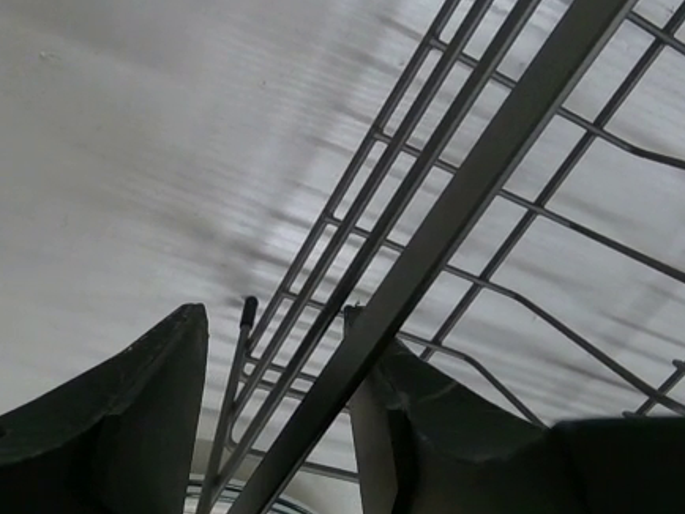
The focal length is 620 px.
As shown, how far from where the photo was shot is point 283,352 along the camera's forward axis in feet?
0.816

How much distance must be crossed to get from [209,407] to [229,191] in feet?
0.337

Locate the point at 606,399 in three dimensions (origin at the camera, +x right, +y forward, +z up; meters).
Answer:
(0.125, 0.304, -0.068)

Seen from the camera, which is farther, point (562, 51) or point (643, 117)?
point (643, 117)

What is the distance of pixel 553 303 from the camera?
262 mm

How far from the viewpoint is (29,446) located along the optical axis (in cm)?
6.3

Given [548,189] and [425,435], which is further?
[548,189]

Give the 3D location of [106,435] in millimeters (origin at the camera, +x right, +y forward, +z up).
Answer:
(-29, 73, -22)

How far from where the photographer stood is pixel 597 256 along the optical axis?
9.95 inches

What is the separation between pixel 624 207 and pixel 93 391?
8.39 inches

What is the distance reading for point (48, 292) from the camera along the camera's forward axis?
21.3cm

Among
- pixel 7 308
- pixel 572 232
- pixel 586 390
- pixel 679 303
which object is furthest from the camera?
pixel 586 390

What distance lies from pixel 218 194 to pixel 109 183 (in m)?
0.036

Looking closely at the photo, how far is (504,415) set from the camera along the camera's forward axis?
8.1 centimetres

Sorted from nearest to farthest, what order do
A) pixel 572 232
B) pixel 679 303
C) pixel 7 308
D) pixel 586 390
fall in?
pixel 7 308, pixel 572 232, pixel 679 303, pixel 586 390

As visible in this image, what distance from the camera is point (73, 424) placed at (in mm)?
74

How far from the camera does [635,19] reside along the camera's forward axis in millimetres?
198

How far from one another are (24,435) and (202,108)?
137 mm

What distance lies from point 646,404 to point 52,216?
279 mm

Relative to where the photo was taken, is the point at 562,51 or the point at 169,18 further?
the point at 169,18

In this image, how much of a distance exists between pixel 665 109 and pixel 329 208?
12.1 cm

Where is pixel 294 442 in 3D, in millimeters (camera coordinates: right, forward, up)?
(-9, 116, -35)

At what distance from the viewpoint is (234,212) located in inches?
8.28
